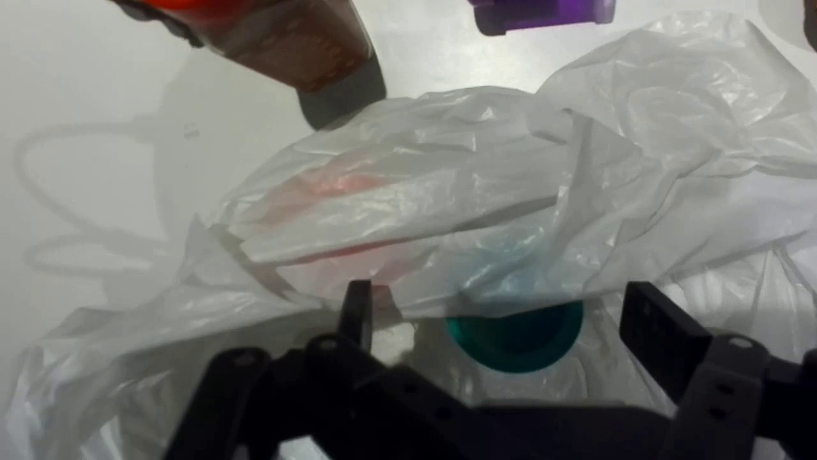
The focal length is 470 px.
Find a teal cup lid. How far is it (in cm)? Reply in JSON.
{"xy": [520, 342], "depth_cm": 17.6}
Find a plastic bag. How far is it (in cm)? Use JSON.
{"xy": [498, 193], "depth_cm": 15.1}
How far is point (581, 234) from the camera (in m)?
0.150
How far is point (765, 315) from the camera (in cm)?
19.2
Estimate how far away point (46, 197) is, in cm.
30.5
